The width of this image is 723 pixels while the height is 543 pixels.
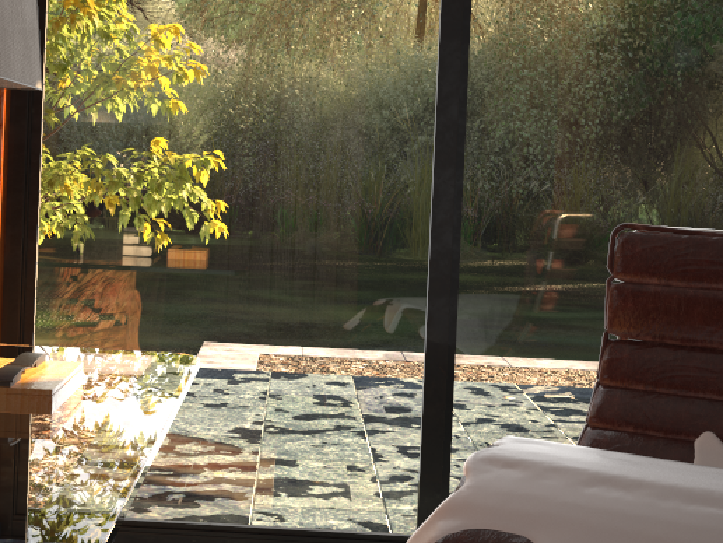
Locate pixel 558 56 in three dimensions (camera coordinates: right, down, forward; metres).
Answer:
(0.49, -0.54, 3.12)

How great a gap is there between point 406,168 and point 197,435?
2.77ft

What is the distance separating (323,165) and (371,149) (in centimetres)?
12

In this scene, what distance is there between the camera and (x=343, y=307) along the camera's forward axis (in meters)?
3.11

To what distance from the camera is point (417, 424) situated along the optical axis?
10.3 feet

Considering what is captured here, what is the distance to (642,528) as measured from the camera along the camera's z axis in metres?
1.78

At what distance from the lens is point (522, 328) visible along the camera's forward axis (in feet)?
10.4

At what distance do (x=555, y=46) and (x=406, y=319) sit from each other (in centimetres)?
77

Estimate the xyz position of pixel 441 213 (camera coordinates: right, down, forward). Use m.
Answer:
(0.19, -0.14, 3.09)

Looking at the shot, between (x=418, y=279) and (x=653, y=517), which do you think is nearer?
(x=653, y=517)

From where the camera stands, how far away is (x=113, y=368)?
2.00 meters

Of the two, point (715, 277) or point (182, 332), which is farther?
point (182, 332)

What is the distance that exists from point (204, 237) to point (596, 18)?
111cm

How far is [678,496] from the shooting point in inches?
72.5

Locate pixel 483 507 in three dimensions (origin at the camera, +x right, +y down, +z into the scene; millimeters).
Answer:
(175, 342, 1866)

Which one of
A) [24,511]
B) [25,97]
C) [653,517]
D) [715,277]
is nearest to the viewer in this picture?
[24,511]

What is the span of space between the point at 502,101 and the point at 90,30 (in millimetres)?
1046

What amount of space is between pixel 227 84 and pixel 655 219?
1.11m

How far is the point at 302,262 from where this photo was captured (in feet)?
10.1

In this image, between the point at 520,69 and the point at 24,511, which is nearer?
the point at 24,511

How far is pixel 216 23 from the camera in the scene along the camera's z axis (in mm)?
3030

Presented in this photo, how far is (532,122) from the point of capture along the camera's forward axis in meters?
3.14

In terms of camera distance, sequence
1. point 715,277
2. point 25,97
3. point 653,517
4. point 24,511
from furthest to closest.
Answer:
point 25,97
point 715,277
point 653,517
point 24,511
